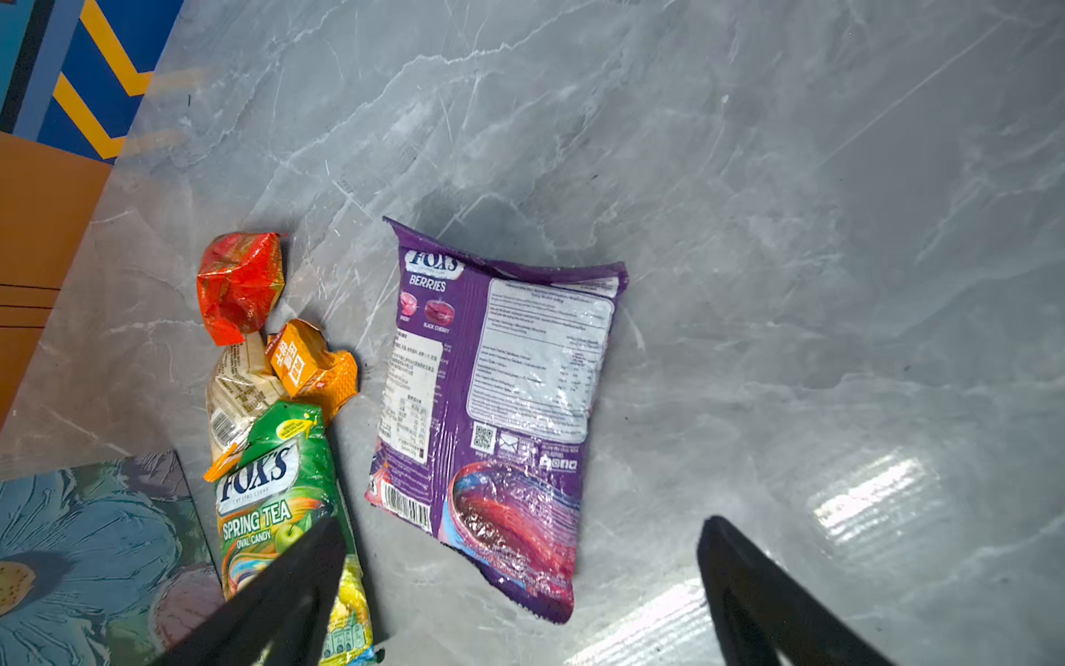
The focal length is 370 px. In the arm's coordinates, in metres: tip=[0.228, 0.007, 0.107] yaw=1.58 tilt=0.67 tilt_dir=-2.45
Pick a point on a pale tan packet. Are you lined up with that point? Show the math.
Pale tan packet: at (236, 392)
Spot straight below the gripper: (605, 439)
Error right in the picture ≈ -0.264 m
Error up in the picture ≈ 0.010 m
Picture right, in the arm's axes = (cos(yaw), sin(yaw)) = (cos(1.58), sin(1.58)) = (-0.009, 1.000)
Picture up, in the arm's axes = (-sin(yaw), cos(yaw)) = (-1.000, -0.009)
Move = error right * picture right + error up * picture up = -0.264 * (-0.009, 1.000) + 0.010 * (-1.000, -0.009) = (-0.008, -0.264) m
New position = tip + move = (0.228, 0.007) + (-0.008, -0.264) = (0.220, -0.257) m
Distance to move = sqrt((-0.008)^2 + (-0.264)^2) = 0.264 m
Lined up (within 0.02 m)? 0.264 >= 0.02, so no
